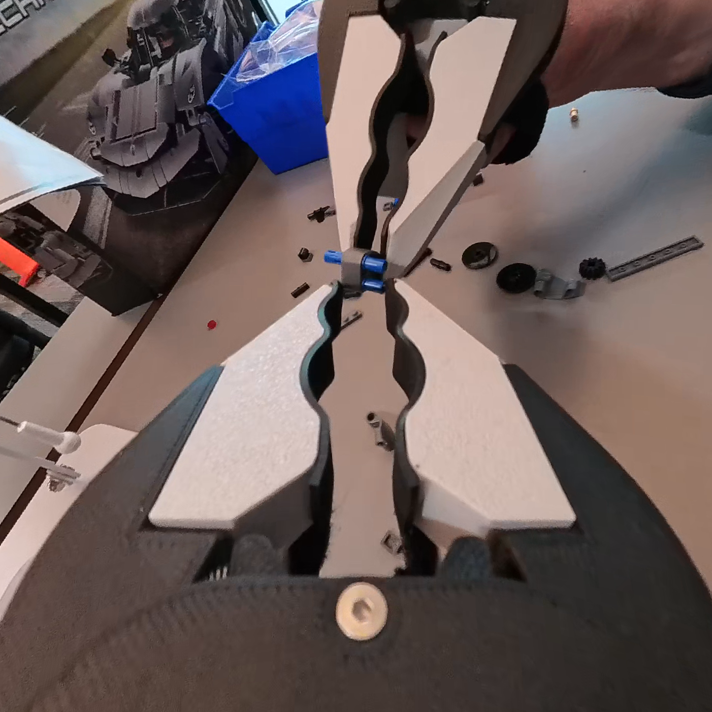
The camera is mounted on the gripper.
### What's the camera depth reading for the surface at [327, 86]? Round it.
16 cm

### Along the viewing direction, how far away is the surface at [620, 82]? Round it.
21 cm

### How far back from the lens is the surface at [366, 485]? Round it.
23 cm

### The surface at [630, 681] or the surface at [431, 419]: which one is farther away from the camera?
the surface at [431, 419]

